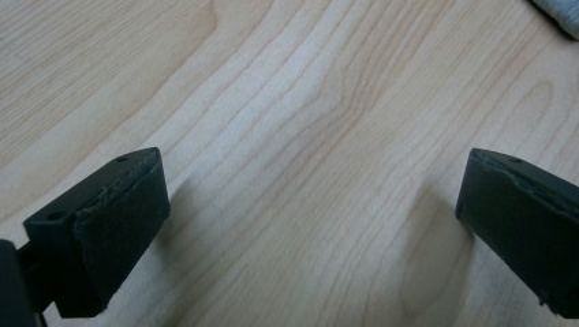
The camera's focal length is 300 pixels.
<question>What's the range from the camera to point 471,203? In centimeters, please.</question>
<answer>8.3 cm from the camera.</answer>
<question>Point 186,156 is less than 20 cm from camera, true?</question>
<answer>Yes</answer>
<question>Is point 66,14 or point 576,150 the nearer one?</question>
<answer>The nearer one is point 576,150.</answer>
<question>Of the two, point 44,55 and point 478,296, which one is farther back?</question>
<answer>The farther one is point 44,55.</answer>
